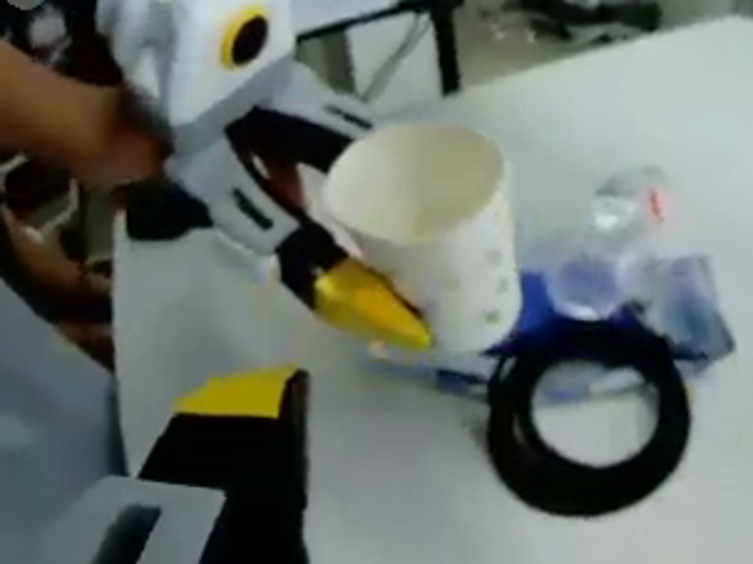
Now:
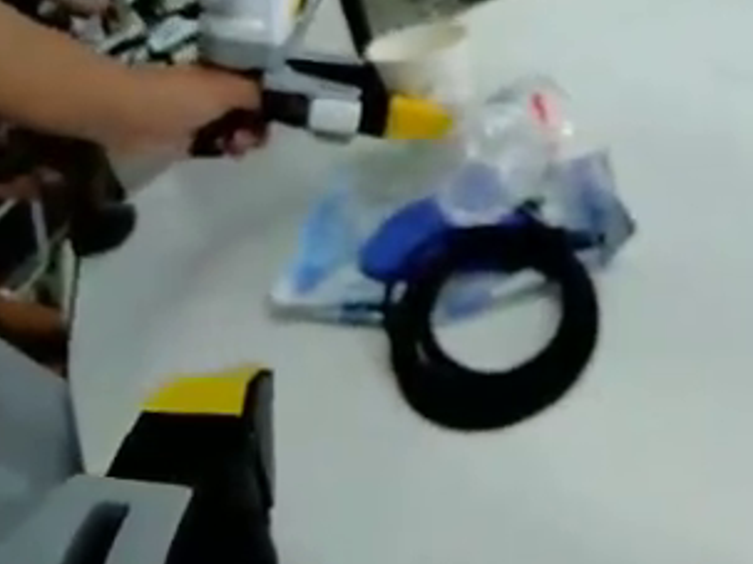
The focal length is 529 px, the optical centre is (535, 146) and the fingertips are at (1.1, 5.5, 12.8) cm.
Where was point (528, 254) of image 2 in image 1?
[630, 355]
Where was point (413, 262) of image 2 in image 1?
[521, 343]
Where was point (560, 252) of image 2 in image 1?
[661, 359]
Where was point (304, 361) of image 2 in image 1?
[394, 415]
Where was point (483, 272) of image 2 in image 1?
[585, 364]
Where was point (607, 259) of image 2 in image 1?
[702, 369]
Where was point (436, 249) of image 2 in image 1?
[545, 336]
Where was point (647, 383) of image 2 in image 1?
[728, 499]
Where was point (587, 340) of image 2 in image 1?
[677, 447]
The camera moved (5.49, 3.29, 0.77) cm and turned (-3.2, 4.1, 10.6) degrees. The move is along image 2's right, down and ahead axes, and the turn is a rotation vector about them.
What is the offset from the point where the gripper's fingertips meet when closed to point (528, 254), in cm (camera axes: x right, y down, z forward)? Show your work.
Same point in image 1: (630, 355)
Lens distortion: too large to triangulate
Depth by eye ≈ 27.3 cm
Right of the camera = (x - centre x) × depth / focal length = (528 - 535) × 27.3 / 529 = -0.4 cm
Down from the camera = (y - centre y) × depth / focal length = (254 - 146) × 27.3 / 529 = 5.6 cm
From the fingertips = (right, down, depth) - fingertips = (-0.4, 5.6, 27.3) - (1.1, 5.5, 12.8) = (-1.5, 0.1, 14.5) cm
Would closing now pinch that exact spot? no
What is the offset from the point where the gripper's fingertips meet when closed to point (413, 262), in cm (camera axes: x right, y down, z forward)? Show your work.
Same point in image 1: (521, 343)
Lens distortion: small
With the camera's turn undone = (521, 343) rotated by (3.2, -4.1, -10.6) degrees = (517, 313)
Parallax in x = 517 - 413 = 104 px
Pixels from centre = 517 - 535 = -18 px
Depth = (focal length × move right - pixels from centre × move ahead) / parallax = (529 × 5.49 - (-18) × 0.77) / 104 = (2904.21 - (-13.86)) / 104 = 2918.07 / 104 = 28.1 cm
Right of the camera ≈ -6.7 cm
Down from the camera ≈ 6.3 cm
From the fingertips = (right, down, depth) - fingertips = (-6.7, 6.3, 28.1) - (1.1, 5.5, 12.8) = (-7.8, 0.8, 15.3) cm
Would closing now pinch that exact spot? no
